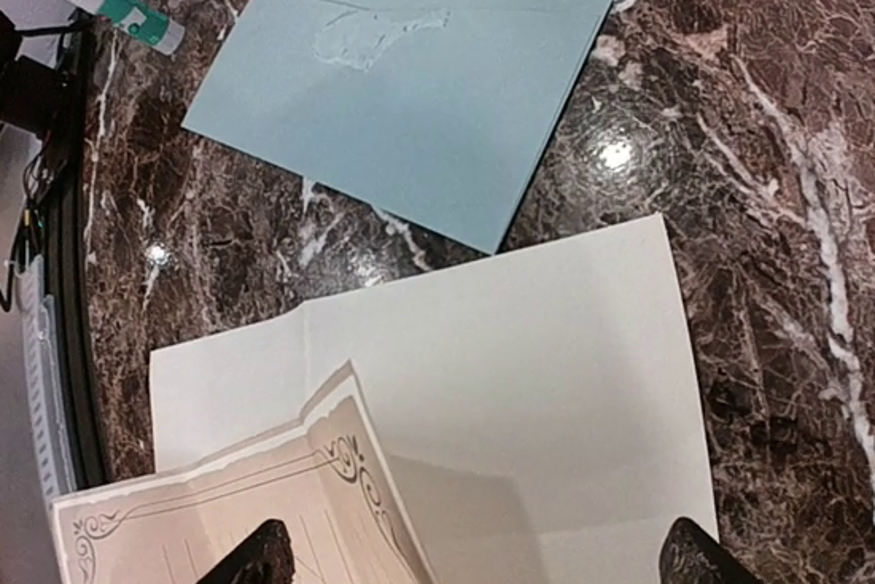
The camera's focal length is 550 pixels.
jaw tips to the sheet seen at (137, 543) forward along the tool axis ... 6cm
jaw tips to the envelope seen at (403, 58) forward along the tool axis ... 17cm
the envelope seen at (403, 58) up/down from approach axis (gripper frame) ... 8cm up
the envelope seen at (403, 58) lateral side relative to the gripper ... Left
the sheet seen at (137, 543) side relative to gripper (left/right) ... Left
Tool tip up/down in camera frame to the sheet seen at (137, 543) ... Down
